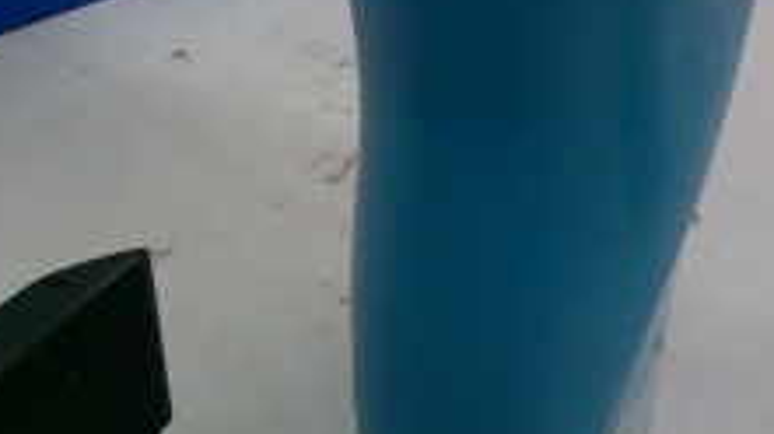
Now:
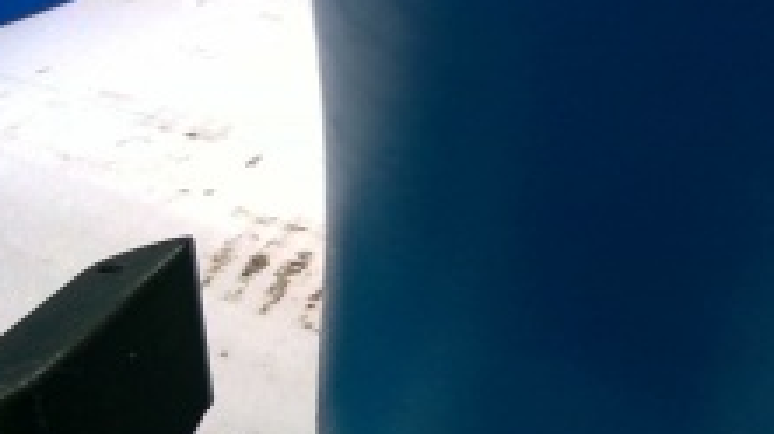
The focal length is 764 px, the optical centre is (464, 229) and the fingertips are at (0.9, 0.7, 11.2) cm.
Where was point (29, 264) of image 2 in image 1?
[210, 152]
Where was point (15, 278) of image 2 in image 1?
[200, 161]
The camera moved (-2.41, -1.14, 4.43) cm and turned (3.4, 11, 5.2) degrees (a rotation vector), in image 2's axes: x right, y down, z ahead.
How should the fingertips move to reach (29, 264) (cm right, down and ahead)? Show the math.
Match in image 1: (210, 152)
Lens distortion: small
Without the rotation = (210, 152) rotated by (-3.4, -11, -5.2) degrees = (31, 225)
Parallax in y = 225 − 264 = -39 px
Pixels from centre = 225 − 229 = -4 px
Depth = (focal length × move down − pixels from centre × move ahead) ÷ parallax = (764 × (-1.14) − (-4) × 4.43) ÷ (-39) = (-870.96 − (-17.72)) ÷ (-39) = -853.24 ÷ (-39) = 21.9 cm
Right of the camera = (x − centre x) × depth ÷ focal length = (29 − 464) × 21.9 ÷ 764 = -12.5 cm
Down from the camera = (y − centre y) × depth ÷ focal length = (264 − 229) × 21.9 ÷ 764 = 1.0 cm
Offset = (right, down, depth) − fingertips = (-12.5, 1.0, 21.9) − (0.9, 0.7, 11.2) = (-13.4, 0.3, 10.7) cm
Would closing now pinch that exact spot? no
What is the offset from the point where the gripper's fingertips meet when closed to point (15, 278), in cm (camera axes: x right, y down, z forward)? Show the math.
Match in image 1: (200, 161)
Lens distortion: small
Without the rotation = (200, 161) rotated by (-3.4, -11, -5.2) degrees = (19, 236)
Parallax in y = 236 − 278 = -42 px
Pixels from centre = 236 − 229 = 7 px
Depth = (focal length × move down − pixels from centre × move ahead) ÷ parallax = (764 × (-1.14) − 7 × 4.43) ÷ (-42) = (-870.96 − 31.01) ÷ (-42) = -901.97 ÷ (-42) = 21.5 cm
Right of the camera = (x − centre x) × depth ÷ focal length = (15 − 464) × 21.5 ÷ 764 = -12.6 cm
Down from the camera = (y − centre y) × depth ÷ focal length = (278 − 229) × 21.5 ÷ 764 = 1.4 cm
Offset = (right, down, depth) − fingertips = (-12.6, 1.4, 21.5) − (0.9, 0.7, 11.2) = (-13.5, 0.7, 10.3) cm
Would closing now pinch that exact spot? no
